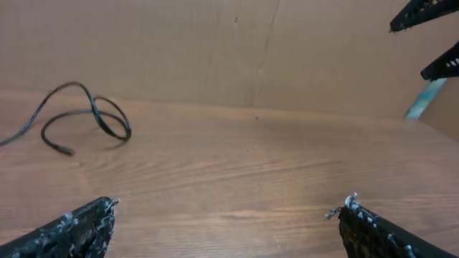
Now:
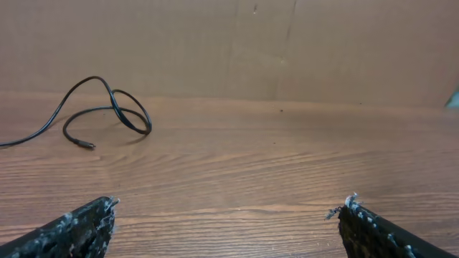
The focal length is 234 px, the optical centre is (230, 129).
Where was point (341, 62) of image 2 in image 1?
[314, 74]
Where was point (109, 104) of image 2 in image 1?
[88, 108]
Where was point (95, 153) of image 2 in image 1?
[75, 159]
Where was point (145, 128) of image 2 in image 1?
[124, 134]
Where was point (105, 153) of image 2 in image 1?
[84, 159]
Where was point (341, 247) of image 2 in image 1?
[299, 250]
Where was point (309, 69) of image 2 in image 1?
[285, 79]
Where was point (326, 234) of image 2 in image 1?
[287, 238]
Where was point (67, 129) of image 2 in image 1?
[46, 133]
